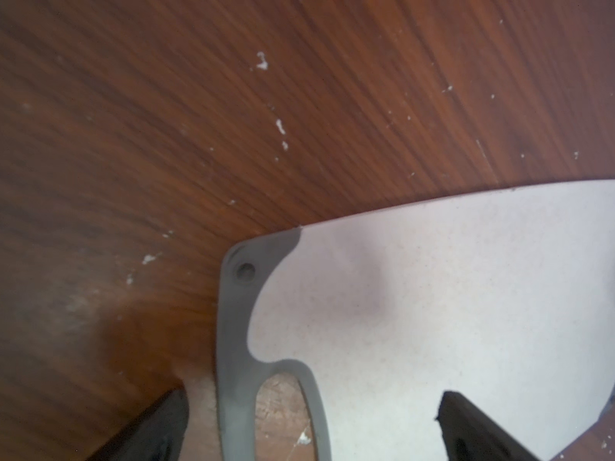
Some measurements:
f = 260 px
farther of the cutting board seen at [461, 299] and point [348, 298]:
the cutting board seen at [461, 299]
